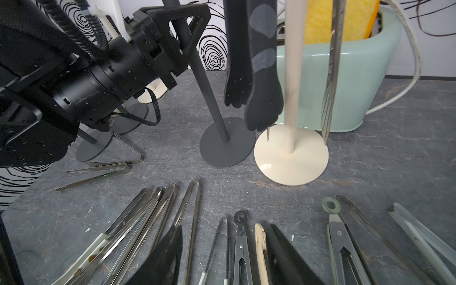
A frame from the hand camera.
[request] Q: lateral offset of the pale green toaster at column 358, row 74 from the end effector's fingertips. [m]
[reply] 0.185 metres right.
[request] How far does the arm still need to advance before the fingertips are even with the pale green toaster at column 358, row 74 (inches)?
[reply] 6.9 inches.
